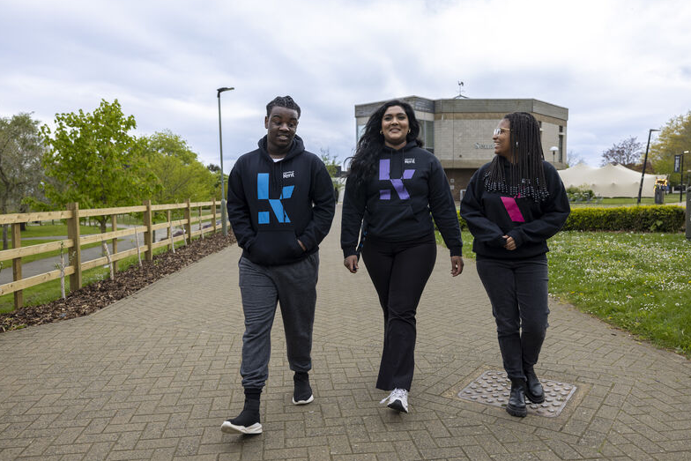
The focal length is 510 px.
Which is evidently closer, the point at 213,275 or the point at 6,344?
the point at 6,344

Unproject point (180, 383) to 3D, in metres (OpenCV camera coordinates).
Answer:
(-1.27, 1.18, 3.89)

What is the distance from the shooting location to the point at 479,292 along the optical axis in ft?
24.9

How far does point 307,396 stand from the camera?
3476 mm

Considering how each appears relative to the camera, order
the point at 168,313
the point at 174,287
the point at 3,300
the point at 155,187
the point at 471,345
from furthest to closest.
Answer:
the point at 155,187 → the point at 3,300 → the point at 174,287 → the point at 168,313 → the point at 471,345

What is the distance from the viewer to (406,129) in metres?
3.45

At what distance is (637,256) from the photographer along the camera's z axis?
9170 mm

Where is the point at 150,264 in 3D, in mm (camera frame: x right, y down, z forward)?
(-4377, 770, 11354)

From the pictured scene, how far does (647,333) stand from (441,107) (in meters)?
49.6

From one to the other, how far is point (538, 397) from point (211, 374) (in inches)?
97.6

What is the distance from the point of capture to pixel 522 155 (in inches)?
132

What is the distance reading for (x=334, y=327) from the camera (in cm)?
564

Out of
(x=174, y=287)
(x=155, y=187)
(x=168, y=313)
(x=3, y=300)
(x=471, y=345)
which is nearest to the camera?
(x=471, y=345)

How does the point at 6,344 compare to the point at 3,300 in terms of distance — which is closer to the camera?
the point at 6,344

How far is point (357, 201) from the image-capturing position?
350cm

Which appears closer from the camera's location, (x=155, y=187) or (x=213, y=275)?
(x=213, y=275)

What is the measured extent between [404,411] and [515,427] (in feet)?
2.20

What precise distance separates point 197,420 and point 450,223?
209cm

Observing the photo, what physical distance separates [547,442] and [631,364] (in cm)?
178

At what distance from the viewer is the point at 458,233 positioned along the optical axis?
3.45 m

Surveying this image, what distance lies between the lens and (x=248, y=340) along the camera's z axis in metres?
3.09

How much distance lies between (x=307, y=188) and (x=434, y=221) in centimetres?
97

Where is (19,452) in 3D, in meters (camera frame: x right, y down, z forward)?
(-1.83, 1.25, 2.85)
